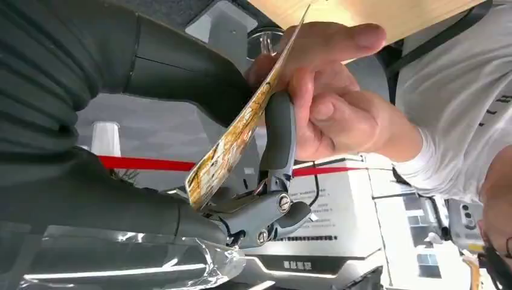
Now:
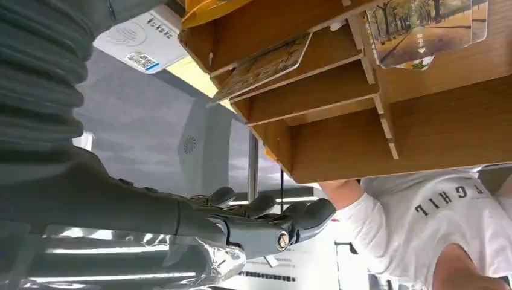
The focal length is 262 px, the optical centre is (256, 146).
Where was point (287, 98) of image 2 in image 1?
out of view
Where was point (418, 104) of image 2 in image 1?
out of view
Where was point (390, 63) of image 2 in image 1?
out of view
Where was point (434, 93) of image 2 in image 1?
out of view
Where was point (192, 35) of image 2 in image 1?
out of view
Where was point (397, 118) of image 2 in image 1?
out of view
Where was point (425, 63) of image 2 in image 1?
out of view
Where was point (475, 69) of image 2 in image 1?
out of view
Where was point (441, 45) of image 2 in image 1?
out of view
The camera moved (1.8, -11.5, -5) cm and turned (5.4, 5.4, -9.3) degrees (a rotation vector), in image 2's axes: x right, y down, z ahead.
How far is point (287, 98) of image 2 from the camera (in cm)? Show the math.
Same point in image 1: out of view, so can't triangulate
Depth by eye ~ 19.0 cm
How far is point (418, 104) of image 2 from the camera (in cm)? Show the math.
Same point in image 1: out of view, so can't triangulate
Depth by eye ~ 20.1 cm
